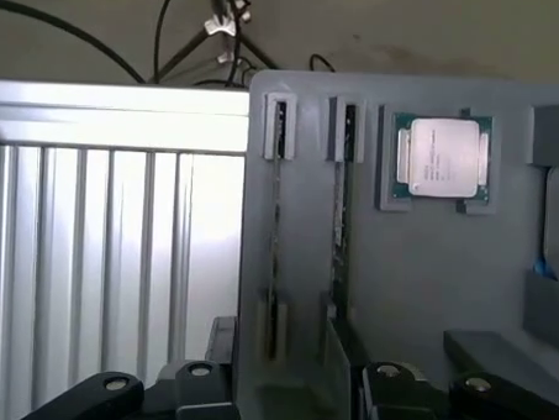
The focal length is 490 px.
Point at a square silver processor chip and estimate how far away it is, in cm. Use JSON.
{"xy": [443, 152], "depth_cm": 26.1}
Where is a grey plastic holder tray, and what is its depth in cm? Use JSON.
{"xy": [439, 266], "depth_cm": 27.5}
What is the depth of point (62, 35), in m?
1.117
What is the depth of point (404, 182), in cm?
26.3
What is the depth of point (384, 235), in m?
0.274
